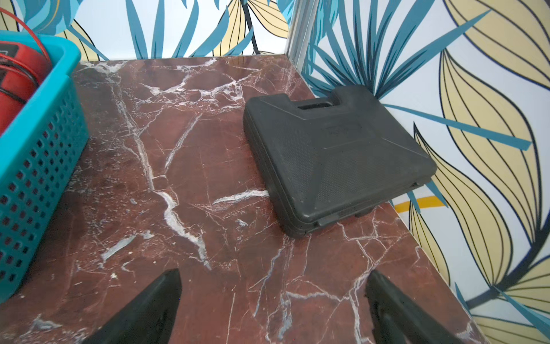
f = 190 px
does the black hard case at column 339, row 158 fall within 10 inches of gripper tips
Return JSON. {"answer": true}
